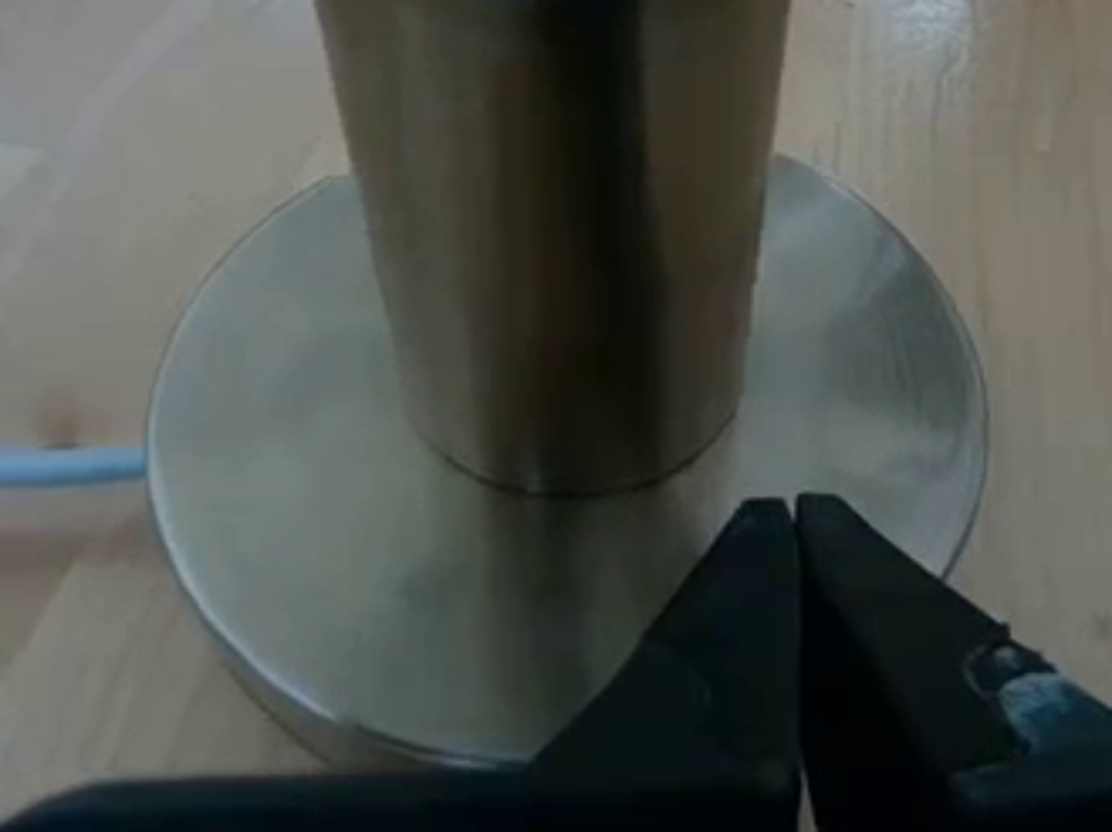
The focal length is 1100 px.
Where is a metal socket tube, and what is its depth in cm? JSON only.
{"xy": [556, 99], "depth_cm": 8.5}
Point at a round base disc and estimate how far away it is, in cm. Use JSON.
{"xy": [427, 603], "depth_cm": 11.7}
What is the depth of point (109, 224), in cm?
16.6
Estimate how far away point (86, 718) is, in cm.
11.6
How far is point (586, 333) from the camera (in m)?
0.107
